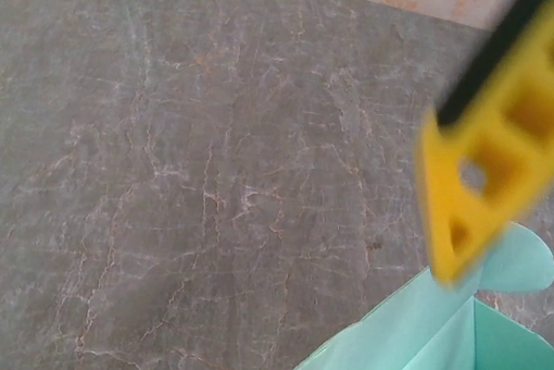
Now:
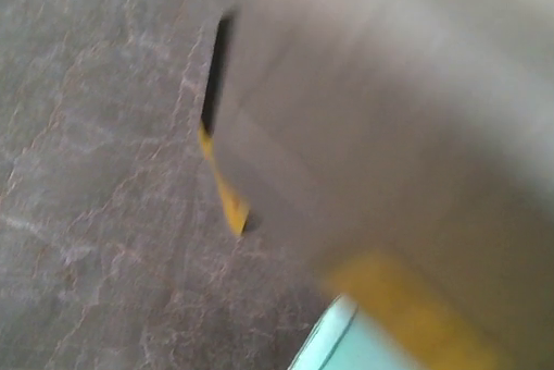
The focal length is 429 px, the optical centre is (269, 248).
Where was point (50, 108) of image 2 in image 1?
[106, 250]
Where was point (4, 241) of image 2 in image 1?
[92, 369]
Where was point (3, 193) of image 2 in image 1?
[85, 330]
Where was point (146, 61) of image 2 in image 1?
[171, 187]
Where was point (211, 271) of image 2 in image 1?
[262, 352]
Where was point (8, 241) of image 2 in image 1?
[95, 368]
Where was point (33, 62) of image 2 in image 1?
[86, 218]
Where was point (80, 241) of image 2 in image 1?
[150, 354]
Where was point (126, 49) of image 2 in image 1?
[154, 183]
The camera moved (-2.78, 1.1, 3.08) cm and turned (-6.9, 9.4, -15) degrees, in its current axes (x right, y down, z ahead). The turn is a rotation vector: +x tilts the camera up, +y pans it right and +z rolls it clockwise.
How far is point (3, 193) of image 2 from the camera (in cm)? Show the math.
Same point in image 1: (85, 330)
Lens distortion: small
With the camera's turn undone = (85, 330) rotated by (6.9, -9.4, 15) degrees = (-12, 219)
Disparity in y = 219 - 193 = 26 px
Pixels from centre = 219 - 248 = -29 px
Depth = (focal length * move down - pixels from centre * move ahead) / disparity = (429 * 1.1 - (-29) * 3.08) / 26 = (471.9 - (-89.32)) / 26 = 561.22 / 26 = 21.6 cm
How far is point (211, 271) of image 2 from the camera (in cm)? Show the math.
Same point in image 1: (262, 352)
Lens distortion: small
With the camera's turn undone = (262, 352) rotated by (6.9, -9.4, 15) degrees = (172, 286)
Disparity in x = 172 - 211 = -39 px
Pixels from centre = 172 - 269 = -97 px
Depth = (focal length * move right - pixels from centre * move ahead) / disparity = (429 * (-2.78) - (-97) * 3.08) / (-39) = (-1192.62 - (-298.76)) / (-39) = -893.86 / (-39) = 22.9 cm
